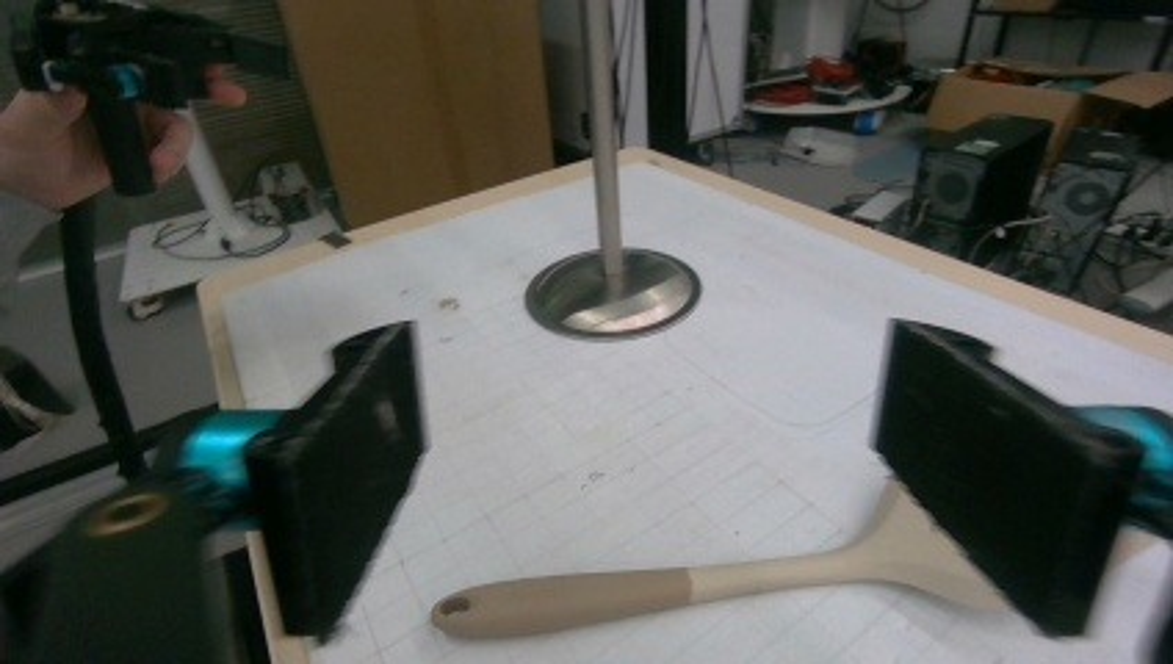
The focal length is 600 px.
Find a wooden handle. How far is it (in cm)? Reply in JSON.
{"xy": [518, 607], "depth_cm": 26.4}
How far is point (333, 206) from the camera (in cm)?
232.1
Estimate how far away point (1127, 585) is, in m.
0.265
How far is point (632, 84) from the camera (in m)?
1.756
